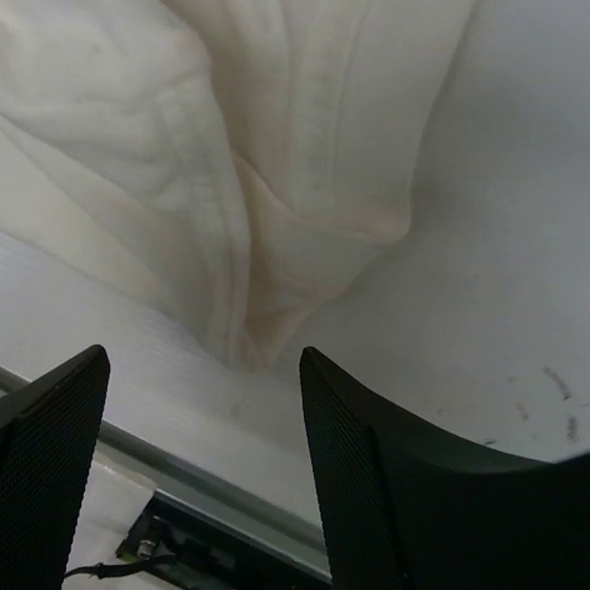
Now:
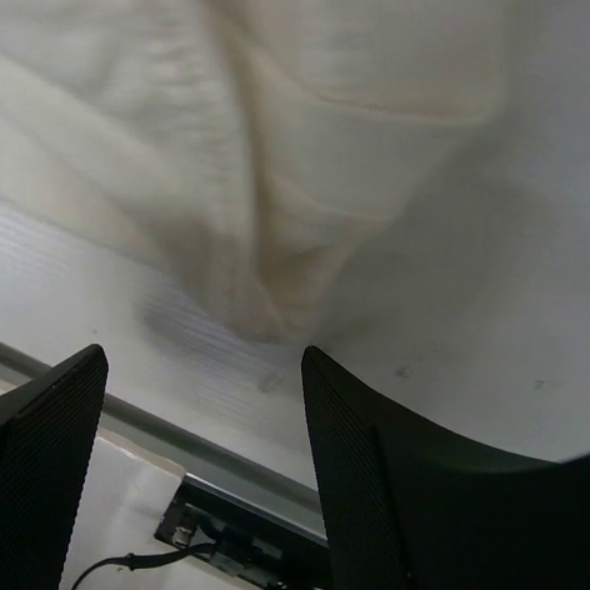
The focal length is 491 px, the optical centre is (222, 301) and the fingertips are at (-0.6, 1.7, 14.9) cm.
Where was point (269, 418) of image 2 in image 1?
[238, 438]
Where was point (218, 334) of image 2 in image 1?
[198, 366]
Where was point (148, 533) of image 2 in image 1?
[110, 548]
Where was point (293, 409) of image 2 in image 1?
[258, 431]
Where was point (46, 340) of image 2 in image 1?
[41, 364]
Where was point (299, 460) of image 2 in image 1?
[263, 478]
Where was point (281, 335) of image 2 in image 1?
[257, 368]
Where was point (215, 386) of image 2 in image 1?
[192, 410]
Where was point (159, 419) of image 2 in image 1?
[136, 438]
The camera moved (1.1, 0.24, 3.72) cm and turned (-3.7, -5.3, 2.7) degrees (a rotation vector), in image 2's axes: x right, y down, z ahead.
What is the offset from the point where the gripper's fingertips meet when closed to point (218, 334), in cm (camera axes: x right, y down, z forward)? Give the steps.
Match in image 1: (198, 366)
Lens distortion: small
Without the rotation = (198, 366) rotated by (3.7, 5.3, -2.7) degrees = (246, 334)
Parallax in x = 246 - 218 = 28 px
Pixels from centre = 246 - 222 = 24 px
Depth = (focal length × move right - pixels from centre × move ahead) / parallax = (491 × 1.1 - 24 × 3.72) / 28 = (540.1 - 89.28) / 28 = 450.82 / 28 = 16.1 cm
Right of the camera = (x - centre x) × depth / focal length = (218 - 222) × 16.1 / 491 = -0.1 cm
Down from the camera = (y - centre y) × depth / focal length = (334 - 301) × 16.1 / 491 = 1.1 cm
From the fingertips = (right, down, depth) - fingertips = (-0.1, 1.1, 16.1) - (-0.6, 1.7, 14.9) = (0.5, -0.6, 1.2) cm
Between the fingers? maybe
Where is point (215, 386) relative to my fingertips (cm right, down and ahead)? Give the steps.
Match in image 1: (192, 410)
Lens distortion: small
Without the rotation = (192, 410) rotated by (3.7, 5.3, -2.7) degrees = (242, 377)
Parallax in x = 242 - 215 = 27 px
Pixels from centre = 242 - 222 = 20 px
Depth = (focal length × move right - pixels from centre × move ahead) / parallax = (491 × 1.1 - 20 × 3.72) / 27 = (540.1 - 74.4) / 27 = 465.7 / 27 = 17.2 cm
Right of the camera = (x - centre x) × depth / focal length = (215 - 222) × 17.2 / 491 = -0.2 cm
Down from the camera = (y - centre y) × depth / focal length = (386 - 301) × 17.2 / 491 = 3.0 cm
From the fingertips = (right, down, depth) - fingertips = (-0.2, 3.0, 17.2) - (-0.6, 1.7, 14.9) = (0.4, 1.3, 2.3) cm
Between the fingers? no
